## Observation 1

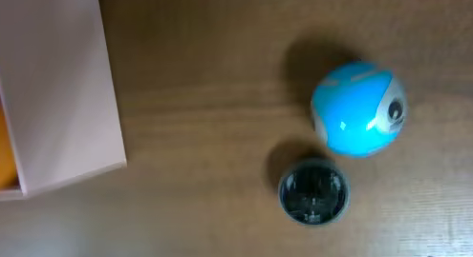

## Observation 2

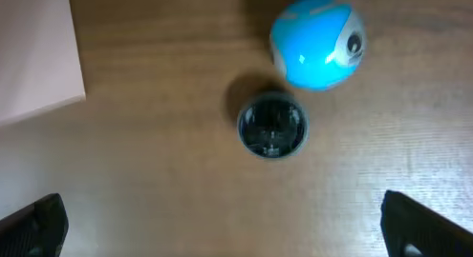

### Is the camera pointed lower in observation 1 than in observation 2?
no

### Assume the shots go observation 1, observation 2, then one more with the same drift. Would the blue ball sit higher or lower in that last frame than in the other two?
higher

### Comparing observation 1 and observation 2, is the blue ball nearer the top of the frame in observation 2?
yes

